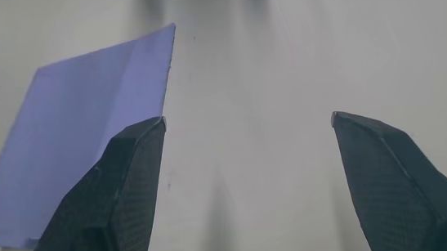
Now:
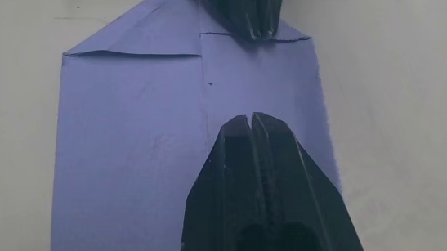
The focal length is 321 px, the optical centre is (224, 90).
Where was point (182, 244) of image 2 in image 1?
on the gripper
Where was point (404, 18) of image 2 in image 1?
[303, 86]
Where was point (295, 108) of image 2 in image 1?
[184, 148]
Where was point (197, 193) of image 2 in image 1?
on the gripper
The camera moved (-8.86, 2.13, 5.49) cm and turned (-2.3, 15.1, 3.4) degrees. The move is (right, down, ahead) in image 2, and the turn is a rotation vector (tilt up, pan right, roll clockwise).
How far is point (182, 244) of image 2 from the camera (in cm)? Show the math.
Same point in image 1: it moves with the camera, so can't triangulate
Estimated depth ≈ 5.9 cm
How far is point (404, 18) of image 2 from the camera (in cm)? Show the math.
Same point in image 1: (303, 86)
Lens distortion: small
Without the rotation = (303, 86) rotated by (2.3, -15.1, -3.4) degrees = (216, 71)
Shift in x = 216 - 404 = -188 px
Pixels from centre = 216 - 224 = -8 px
Depth = (focal length · move right - pixels from centre · move ahead) / shift = (321 · (-8.86) - (-8) · 5.49) / (-188) = (-2844.06 - (-43.92)) / (-188) = -2800.14 / (-188) = 14.9 cm
